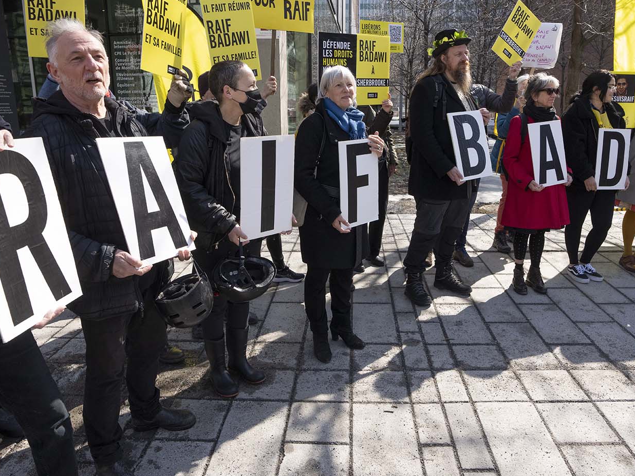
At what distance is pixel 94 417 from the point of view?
7.51 ft

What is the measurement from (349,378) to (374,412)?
0.43 meters

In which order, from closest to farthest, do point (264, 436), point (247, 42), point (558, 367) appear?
point (264, 436) → point (558, 367) → point (247, 42)

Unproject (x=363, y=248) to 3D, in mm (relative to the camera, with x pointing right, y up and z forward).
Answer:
(344, -77, 3512)

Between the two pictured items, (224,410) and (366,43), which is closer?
(224,410)

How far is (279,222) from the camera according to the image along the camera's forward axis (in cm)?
313

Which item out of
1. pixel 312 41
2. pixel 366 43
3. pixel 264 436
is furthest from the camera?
pixel 312 41

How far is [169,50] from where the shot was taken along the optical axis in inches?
187

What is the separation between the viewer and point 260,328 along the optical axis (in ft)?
13.3

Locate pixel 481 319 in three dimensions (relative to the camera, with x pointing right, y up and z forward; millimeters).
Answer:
(1422, -706, 4074)

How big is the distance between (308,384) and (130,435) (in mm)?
1060

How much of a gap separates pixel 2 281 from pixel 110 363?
0.72 meters

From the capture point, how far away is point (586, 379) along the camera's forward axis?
123 inches

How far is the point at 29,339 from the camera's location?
2015 millimetres

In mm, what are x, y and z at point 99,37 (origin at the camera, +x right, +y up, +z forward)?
(-926, 862, 2140)

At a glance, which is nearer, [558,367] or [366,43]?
[558,367]

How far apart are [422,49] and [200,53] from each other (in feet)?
43.0

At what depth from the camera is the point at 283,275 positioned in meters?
5.16

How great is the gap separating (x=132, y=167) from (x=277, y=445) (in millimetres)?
1597

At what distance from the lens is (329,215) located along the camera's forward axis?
321cm

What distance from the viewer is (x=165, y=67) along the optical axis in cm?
469

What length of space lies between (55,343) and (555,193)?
4444 mm

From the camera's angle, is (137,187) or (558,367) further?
(558,367)
